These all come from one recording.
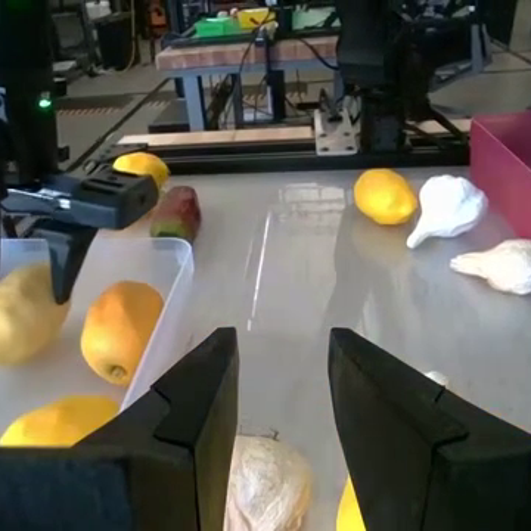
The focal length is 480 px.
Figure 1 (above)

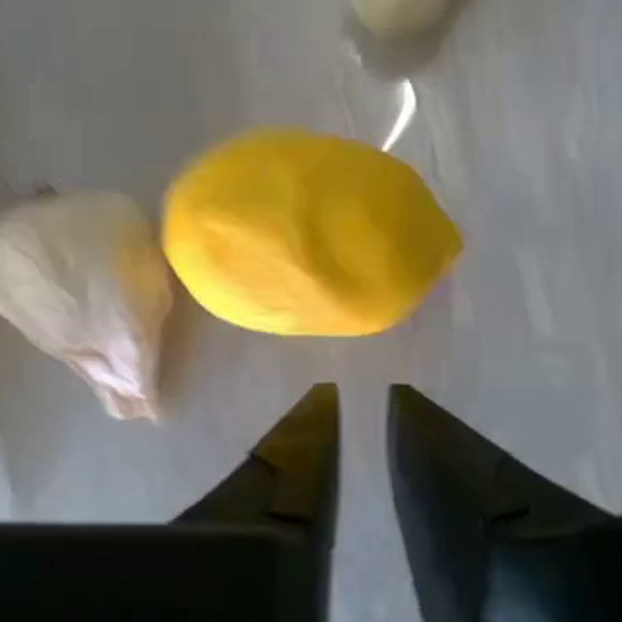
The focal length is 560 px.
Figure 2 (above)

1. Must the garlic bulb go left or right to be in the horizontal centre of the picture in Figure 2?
right
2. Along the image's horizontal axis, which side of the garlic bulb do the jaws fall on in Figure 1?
left
